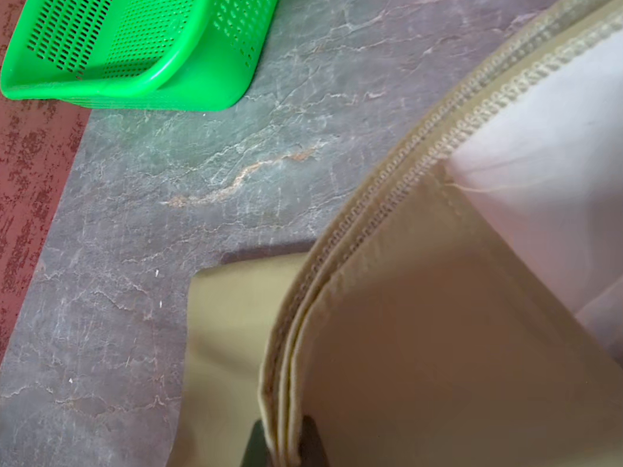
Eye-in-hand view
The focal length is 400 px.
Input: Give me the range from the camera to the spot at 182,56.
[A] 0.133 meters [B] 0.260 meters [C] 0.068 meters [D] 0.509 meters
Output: B
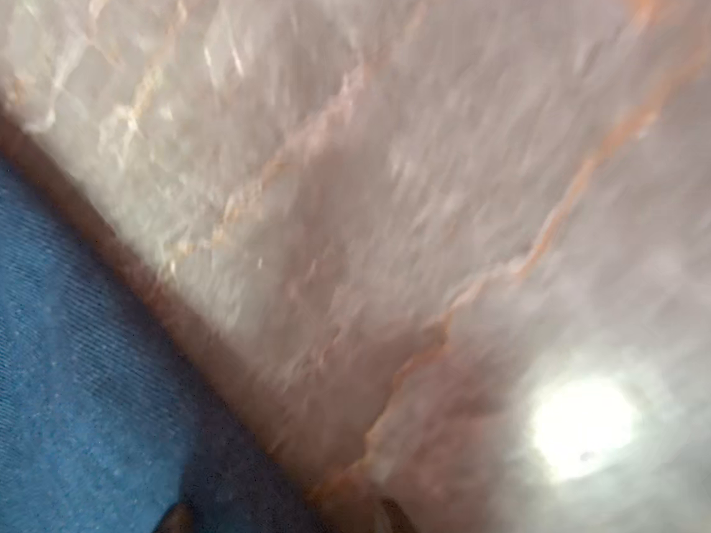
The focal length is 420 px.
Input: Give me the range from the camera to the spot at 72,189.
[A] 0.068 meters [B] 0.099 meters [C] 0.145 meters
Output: B
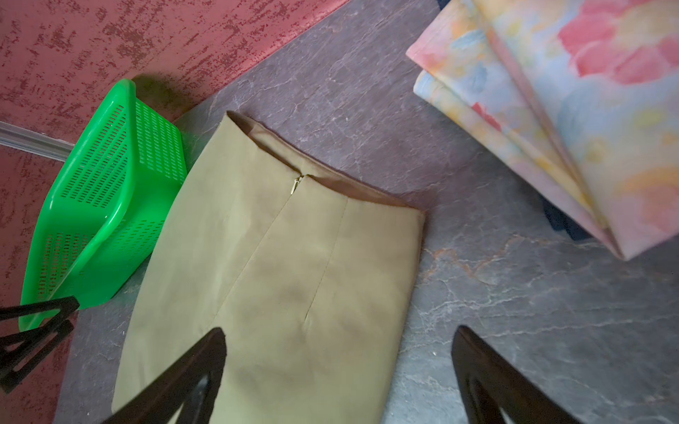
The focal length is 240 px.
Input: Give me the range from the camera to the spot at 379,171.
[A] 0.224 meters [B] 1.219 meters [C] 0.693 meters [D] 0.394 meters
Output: A
